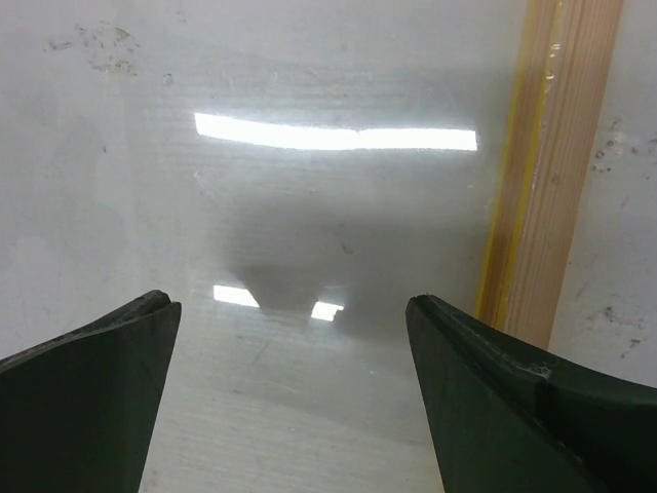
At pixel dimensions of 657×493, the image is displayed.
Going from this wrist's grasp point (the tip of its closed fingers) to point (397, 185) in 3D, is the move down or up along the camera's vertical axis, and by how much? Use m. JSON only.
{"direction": "up", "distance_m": 0.040}

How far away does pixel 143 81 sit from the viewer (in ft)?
0.54

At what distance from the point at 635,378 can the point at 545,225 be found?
6.5 cm

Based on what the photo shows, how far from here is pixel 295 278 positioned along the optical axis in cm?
17.3

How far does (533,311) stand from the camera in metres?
0.16

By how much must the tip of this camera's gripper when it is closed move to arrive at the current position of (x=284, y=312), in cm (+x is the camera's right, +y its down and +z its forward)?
(-0.5, 0.8, 2.8)

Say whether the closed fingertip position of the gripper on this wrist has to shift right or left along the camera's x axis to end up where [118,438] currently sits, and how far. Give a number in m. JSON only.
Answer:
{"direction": "left", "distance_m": 0.036}

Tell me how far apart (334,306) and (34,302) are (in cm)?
13.7

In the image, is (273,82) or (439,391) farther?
(273,82)

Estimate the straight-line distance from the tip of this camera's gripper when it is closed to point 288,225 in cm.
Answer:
3.3

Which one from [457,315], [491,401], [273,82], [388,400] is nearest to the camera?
[491,401]

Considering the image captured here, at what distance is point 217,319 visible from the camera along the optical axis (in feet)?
0.60

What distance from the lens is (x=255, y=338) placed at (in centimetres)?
18.1

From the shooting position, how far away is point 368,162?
15.9 centimetres

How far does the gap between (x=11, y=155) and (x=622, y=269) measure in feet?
0.78

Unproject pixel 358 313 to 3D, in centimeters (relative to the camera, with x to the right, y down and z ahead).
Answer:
(1.1, 2.6, 17.2)

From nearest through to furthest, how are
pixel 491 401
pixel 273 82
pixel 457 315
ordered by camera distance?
pixel 491 401 < pixel 457 315 < pixel 273 82

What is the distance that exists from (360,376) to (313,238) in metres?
0.06

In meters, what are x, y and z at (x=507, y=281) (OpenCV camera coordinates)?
(0.063, 0.013, 0.162)

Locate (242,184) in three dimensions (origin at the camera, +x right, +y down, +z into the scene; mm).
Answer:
(-33, -24, 167)

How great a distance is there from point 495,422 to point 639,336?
0.10m

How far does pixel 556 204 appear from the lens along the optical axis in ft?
0.50

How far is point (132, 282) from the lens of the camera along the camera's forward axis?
0.18m

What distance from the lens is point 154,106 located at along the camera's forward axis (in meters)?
0.17

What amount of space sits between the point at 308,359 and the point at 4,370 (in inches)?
4.77

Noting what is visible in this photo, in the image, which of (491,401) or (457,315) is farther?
(457,315)

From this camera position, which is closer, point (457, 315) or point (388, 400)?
point (457, 315)
